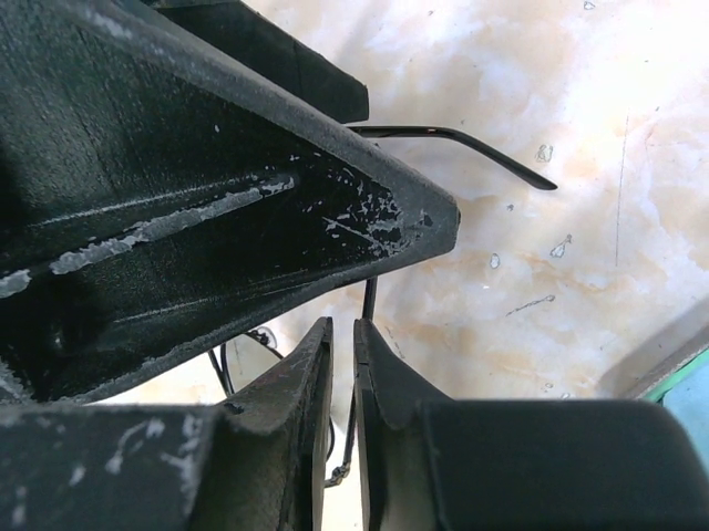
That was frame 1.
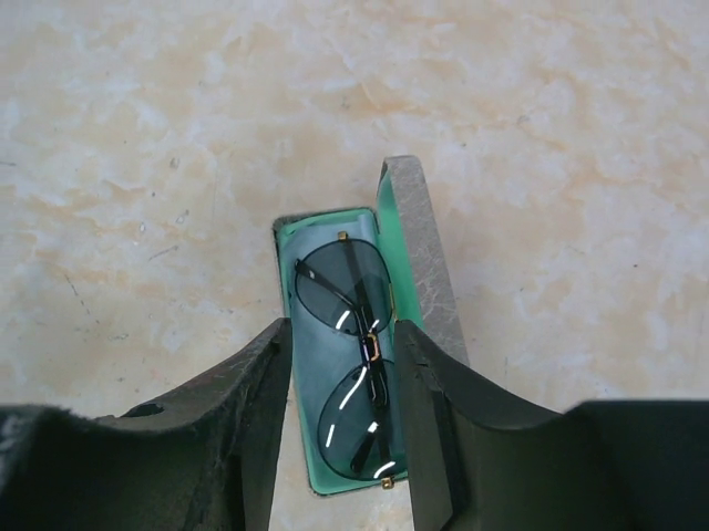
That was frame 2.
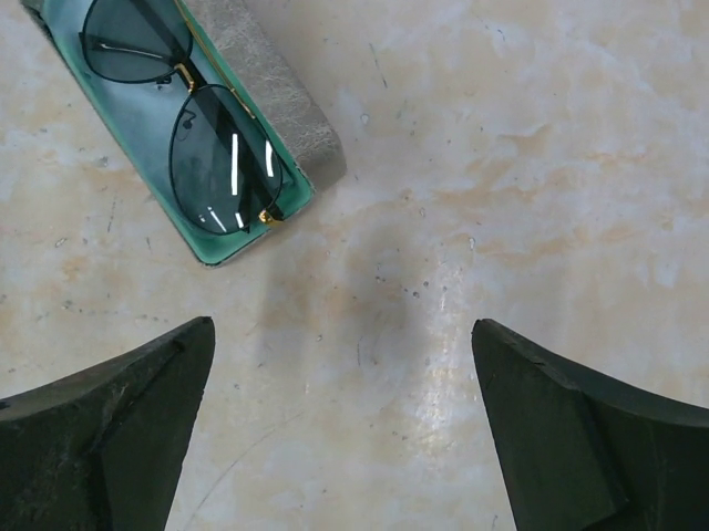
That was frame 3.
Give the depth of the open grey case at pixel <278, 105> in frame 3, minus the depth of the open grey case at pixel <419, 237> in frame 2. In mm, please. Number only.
-57
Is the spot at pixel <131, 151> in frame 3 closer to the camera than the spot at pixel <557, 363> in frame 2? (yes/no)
Yes
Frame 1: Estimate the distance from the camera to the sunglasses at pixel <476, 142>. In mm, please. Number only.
181
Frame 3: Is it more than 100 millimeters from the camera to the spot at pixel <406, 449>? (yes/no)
Yes
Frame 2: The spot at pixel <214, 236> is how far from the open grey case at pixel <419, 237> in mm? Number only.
141
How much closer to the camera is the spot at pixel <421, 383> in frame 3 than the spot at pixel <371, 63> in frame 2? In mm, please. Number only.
86
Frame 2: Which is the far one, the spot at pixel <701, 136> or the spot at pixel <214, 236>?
spot at pixel <701, 136>
